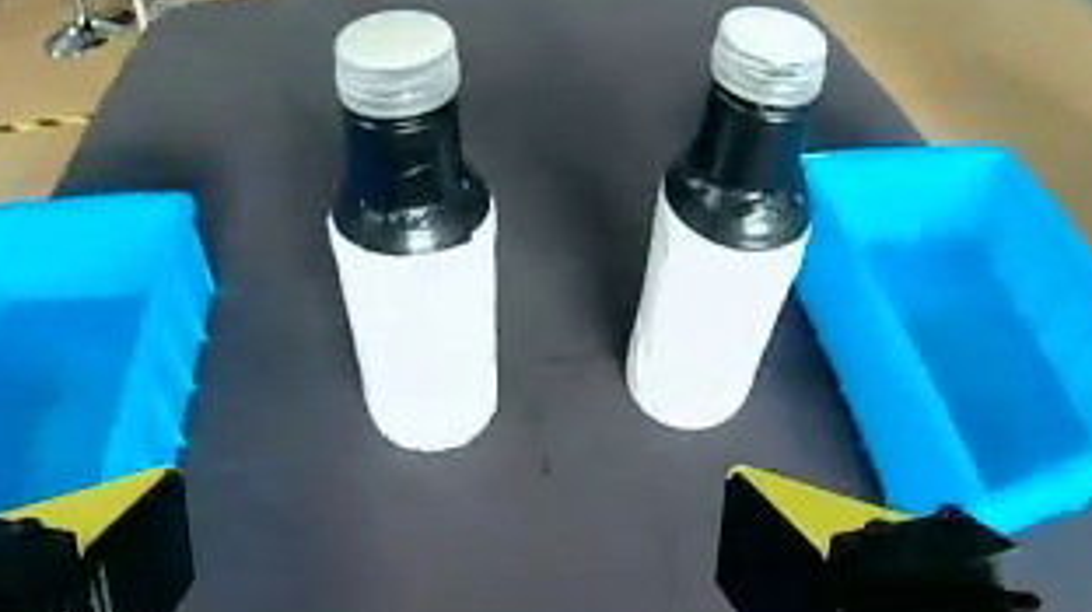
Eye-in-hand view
Calling sorted(objects, key=lambda o: o.y) on pixel coordinates with y pointing down, which is first, the bottle at 733,201 or the cap at 393,54? the cap
Seen from the camera, which direction should I sweep my arm to get from the bottle at 733,201 over to the cap at 393,54: right or left? left
Tapping the cap at 393,54 on its right side as the camera sees it: will that move the cap at 393,54 away from the bottle at 733,201? yes
